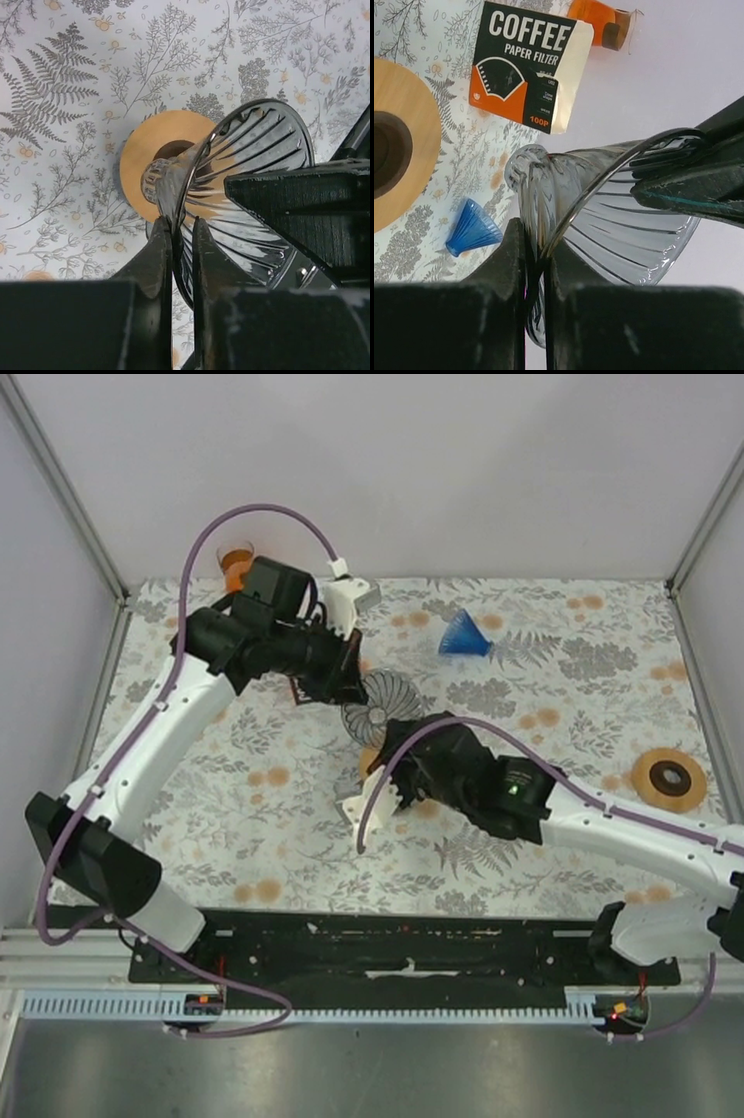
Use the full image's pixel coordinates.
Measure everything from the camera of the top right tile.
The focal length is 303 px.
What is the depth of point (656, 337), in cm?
3.0
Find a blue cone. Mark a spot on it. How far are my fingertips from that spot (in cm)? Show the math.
Where the fingertips would meet: pixel (534, 221), depth ≈ 14.9 cm
Blue cone: pixel (472, 227), depth ≈ 51.3 cm
Forward = object depth − fingertip depth = 51.3 − 14.9 = 36.4 cm
Right of the fingertips ≈ -11.0 cm
Down from the fingertips ≈ 5.3 cm
Total distance = √(forward² + right² + down²) = √(36.4² + (-11.0)² + 5.3²) = 38.4 cm
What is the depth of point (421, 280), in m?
0.499
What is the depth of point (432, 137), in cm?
23.0
